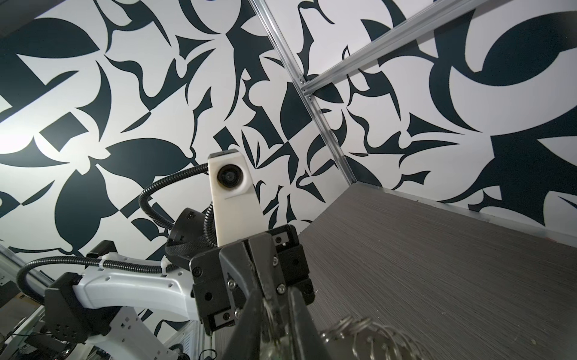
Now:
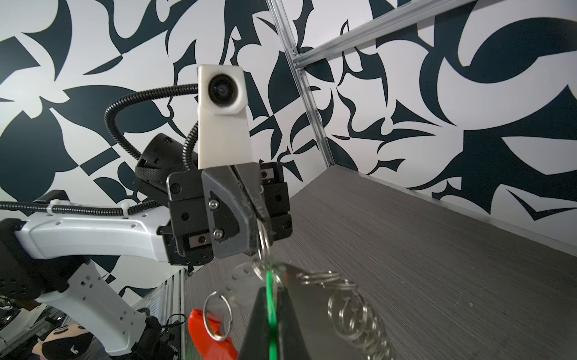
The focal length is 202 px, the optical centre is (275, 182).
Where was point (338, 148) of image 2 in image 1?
[357, 165]
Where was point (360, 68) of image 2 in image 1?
[366, 87]
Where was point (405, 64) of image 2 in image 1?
[412, 78]
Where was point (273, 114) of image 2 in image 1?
[288, 141]
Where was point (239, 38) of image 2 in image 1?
[249, 78]
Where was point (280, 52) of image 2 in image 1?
[289, 83]
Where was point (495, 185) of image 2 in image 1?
[542, 192]
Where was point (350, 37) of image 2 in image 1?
[352, 60]
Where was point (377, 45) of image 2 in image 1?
[380, 64]
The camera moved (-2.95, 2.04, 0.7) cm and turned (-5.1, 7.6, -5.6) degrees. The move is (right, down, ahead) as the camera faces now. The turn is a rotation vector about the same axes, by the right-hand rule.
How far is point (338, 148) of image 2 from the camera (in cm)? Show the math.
In image 1: (357, 165)
Lens distortion: small
Without the rotation = (357, 165) rotated by (5.1, -7.6, 5.6) degrees = (330, 154)
Shift in x = 330 - 338 = -8 px, too small to triangulate
Depth ≈ 82.4 cm
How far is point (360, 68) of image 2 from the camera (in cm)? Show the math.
In image 1: (366, 87)
Lens distortion: small, but non-square pixels can throw off triangulation
Depth ≈ 53.9 cm
